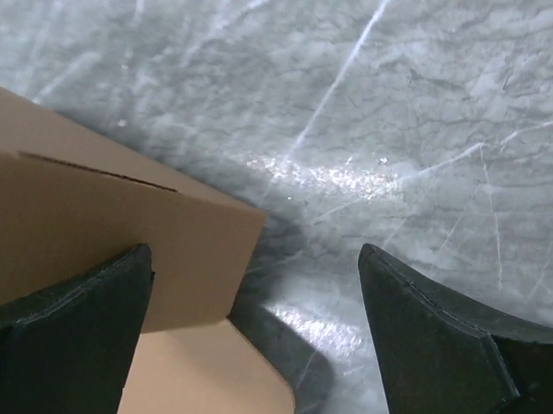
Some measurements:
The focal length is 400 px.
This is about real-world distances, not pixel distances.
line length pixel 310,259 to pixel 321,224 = 2 centimeters
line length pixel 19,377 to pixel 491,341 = 8 centimeters
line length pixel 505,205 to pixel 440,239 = 3 centimeters
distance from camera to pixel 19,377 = 7 centimeters
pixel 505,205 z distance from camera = 18 centimeters
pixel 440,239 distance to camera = 19 centimeters
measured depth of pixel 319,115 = 23 centimeters
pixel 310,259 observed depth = 22 centimeters
